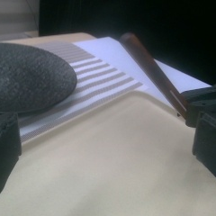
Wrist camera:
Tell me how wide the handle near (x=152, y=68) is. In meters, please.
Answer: 0.011 m
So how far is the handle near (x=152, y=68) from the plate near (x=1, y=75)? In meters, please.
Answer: 0.249 m
